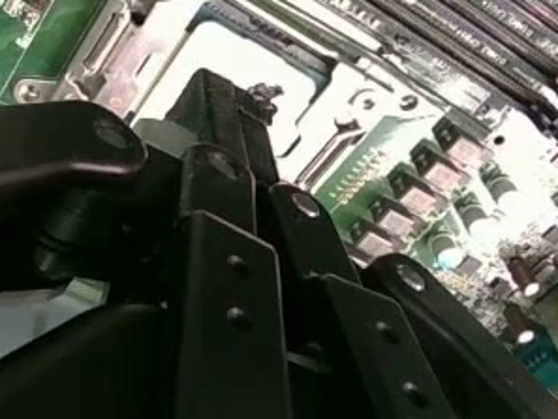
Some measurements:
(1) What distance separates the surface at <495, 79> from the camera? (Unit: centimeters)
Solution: 21.7 centimeters
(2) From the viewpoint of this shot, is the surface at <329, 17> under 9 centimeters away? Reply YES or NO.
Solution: NO
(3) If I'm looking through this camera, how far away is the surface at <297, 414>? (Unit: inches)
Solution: 3.4 inches
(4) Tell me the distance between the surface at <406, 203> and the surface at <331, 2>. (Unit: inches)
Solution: 2.7 inches
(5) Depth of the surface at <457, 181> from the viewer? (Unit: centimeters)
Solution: 23.4 centimeters
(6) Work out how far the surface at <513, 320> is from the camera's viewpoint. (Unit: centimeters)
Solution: 27.1 centimeters
